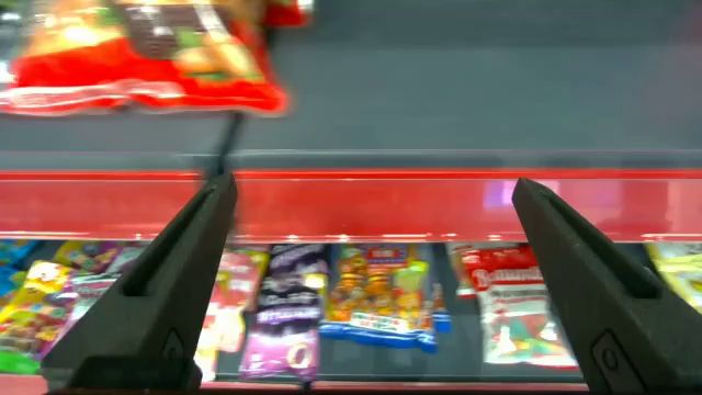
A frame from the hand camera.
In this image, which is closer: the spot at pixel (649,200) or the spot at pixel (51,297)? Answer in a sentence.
The spot at pixel (649,200) and the spot at pixel (51,297) differ in depth, and the closer of them is the spot at pixel (649,200).
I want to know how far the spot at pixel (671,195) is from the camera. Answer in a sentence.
The spot at pixel (671,195) sits 6.3 inches from the camera.
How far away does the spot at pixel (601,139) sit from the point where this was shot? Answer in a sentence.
From the lens, the spot at pixel (601,139) is about 6.6 inches away.
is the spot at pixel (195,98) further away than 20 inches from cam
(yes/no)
No.
